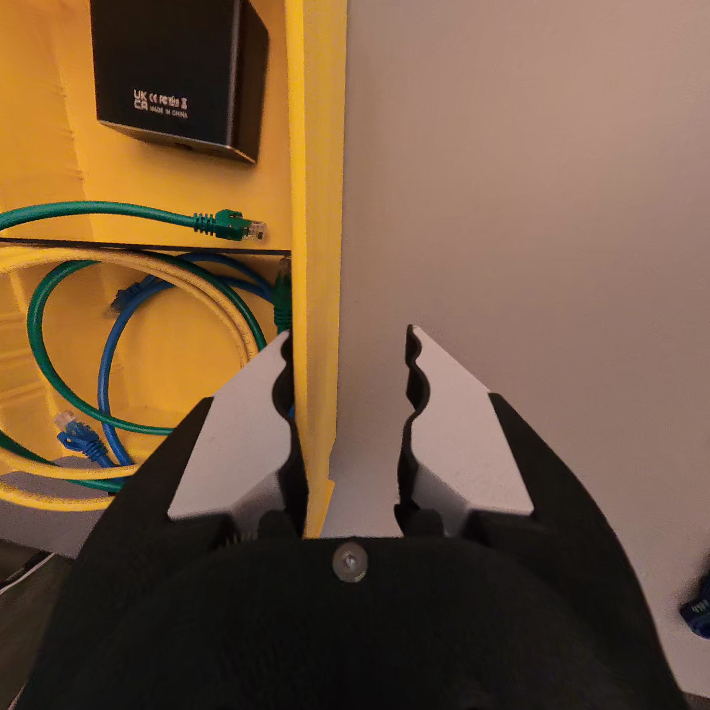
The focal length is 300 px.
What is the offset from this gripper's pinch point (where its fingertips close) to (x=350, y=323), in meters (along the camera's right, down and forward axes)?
(-0.002, -0.009, 0.048)

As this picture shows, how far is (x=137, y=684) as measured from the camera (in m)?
0.04

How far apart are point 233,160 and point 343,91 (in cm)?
7.6

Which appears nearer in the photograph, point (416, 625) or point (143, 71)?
point (416, 625)

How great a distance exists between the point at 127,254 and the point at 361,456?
0.20 m

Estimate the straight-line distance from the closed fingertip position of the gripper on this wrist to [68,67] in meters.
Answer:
0.25

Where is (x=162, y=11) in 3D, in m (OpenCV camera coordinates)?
(-0.092, -0.164, 0.142)

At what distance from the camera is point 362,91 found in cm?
16.2

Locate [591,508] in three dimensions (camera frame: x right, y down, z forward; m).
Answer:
(0.050, 0.032, 0.062)

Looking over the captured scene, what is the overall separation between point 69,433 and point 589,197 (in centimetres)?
34.1

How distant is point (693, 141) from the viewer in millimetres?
143

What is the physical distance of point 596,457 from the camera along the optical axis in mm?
198

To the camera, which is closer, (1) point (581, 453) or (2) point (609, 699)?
(2) point (609, 699)

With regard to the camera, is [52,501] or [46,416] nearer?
[52,501]

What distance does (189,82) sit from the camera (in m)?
0.15

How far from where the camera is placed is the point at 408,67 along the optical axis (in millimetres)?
155

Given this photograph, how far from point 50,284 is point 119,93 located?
11.0cm

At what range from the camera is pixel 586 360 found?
180 mm

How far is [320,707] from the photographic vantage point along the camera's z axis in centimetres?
3.7

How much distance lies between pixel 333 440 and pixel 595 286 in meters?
0.18

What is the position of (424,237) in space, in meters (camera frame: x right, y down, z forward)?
(0.041, -0.070, 0.178)

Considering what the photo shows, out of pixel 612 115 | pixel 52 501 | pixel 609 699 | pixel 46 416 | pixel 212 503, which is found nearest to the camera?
pixel 609 699

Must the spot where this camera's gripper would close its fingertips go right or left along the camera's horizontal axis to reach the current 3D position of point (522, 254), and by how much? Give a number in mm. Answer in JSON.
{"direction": "right", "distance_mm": 98}

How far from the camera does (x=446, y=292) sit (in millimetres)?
184

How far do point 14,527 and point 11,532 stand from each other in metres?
0.01

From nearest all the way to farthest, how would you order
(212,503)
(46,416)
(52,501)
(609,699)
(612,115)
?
(609,699)
(212,503)
(612,115)
(52,501)
(46,416)

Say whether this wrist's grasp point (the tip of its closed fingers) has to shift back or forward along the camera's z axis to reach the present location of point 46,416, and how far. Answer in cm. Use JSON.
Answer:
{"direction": "forward", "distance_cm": 4.6}
